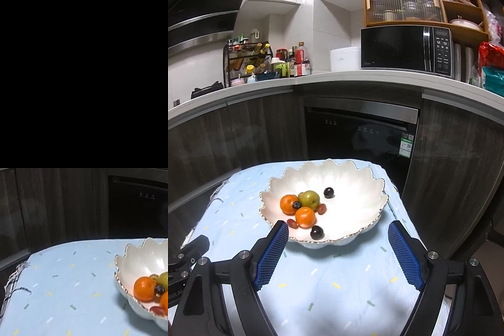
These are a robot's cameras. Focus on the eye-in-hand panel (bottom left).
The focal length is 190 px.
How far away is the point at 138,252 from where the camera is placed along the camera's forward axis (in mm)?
420

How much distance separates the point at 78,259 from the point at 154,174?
16.77 inches

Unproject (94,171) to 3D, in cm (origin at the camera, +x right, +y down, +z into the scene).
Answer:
(3.9, -36.5, 78.8)

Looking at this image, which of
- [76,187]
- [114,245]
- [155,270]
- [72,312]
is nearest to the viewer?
[72,312]

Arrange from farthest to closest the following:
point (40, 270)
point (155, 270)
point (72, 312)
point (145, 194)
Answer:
1. point (145, 194)
2. point (40, 270)
3. point (155, 270)
4. point (72, 312)

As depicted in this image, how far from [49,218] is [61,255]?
0.25 meters

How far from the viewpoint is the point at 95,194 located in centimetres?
84.1

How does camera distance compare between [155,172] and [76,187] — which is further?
[76,187]

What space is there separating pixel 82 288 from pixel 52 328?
0.388ft

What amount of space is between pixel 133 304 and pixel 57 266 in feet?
0.85

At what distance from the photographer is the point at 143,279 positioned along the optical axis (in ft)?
1.09

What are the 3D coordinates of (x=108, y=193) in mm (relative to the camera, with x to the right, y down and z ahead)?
(107, -269, 825)

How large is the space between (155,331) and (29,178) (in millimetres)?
596

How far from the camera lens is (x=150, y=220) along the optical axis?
714 millimetres

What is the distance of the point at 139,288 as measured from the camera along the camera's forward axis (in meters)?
0.33

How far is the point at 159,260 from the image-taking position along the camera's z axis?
0.43 m

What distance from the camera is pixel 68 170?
699 mm

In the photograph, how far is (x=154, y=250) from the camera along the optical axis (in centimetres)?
43.2

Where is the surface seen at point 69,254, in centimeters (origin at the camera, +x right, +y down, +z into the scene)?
(-4.1, 0.6, 52.7)

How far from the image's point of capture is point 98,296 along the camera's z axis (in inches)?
14.53

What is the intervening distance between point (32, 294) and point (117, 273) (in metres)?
0.19

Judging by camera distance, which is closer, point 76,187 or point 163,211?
point 163,211
